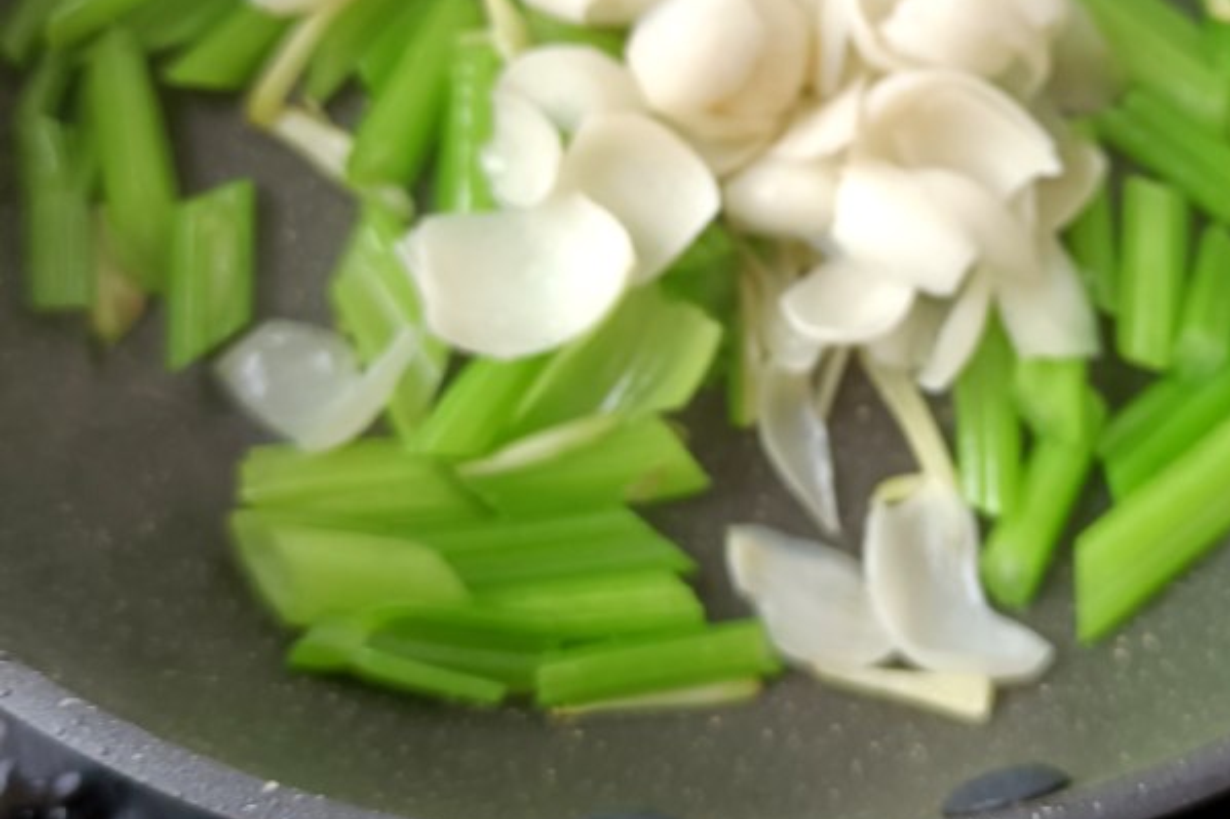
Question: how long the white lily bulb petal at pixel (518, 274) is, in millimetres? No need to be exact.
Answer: 32 millimeters

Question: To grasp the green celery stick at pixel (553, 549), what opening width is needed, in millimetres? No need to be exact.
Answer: 10 millimeters

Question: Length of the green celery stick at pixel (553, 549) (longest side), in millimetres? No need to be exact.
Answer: 37 millimeters

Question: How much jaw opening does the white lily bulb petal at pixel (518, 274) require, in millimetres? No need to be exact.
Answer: 22 millimeters

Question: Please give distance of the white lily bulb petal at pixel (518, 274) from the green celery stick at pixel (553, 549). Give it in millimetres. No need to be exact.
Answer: 41 millimeters

